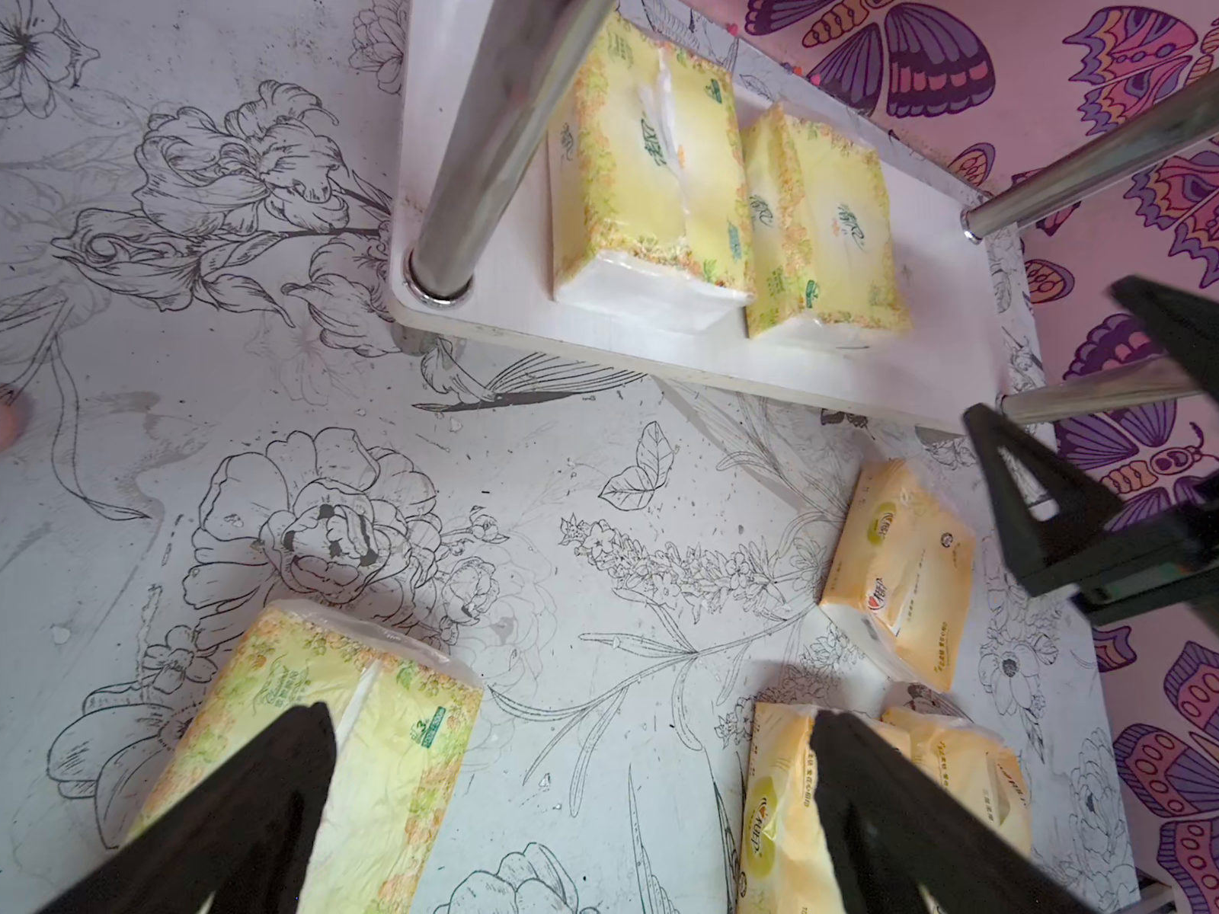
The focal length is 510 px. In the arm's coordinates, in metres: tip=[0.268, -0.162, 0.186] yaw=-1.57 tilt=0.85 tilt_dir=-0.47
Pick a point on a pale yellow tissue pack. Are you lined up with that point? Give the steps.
Pale yellow tissue pack: at (402, 709)
Where the gripper would land, going straight down: (425, 661)
Offset right in the image ≈ -0.008 m
Offset up in the image ≈ -0.016 m
Image right, in the arm's axes = (cos(yaw), sin(yaw)) = (cos(-1.57), sin(-1.57)) = (0.001, -1.000)
Image up, in the arm's axes = (-sin(yaw), cos(yaw)) = (1.000, 0.001)
Move = offset right * image right + offset up * image up = -0.008 * (0.001, -1.000) + (-0.016) * (1.000, 0.001) = (-0.016, 0.008) m
Goal = tip + move = (0.268, -0.162) + (-0.016, 0.008) = (0.252, -0.154) m
Distance to move = sqrt((-0.016)^2 + 0.008^2) = 0.018 m
Lined up (within 0.02 m)? 0.018 < 0.02, so yes
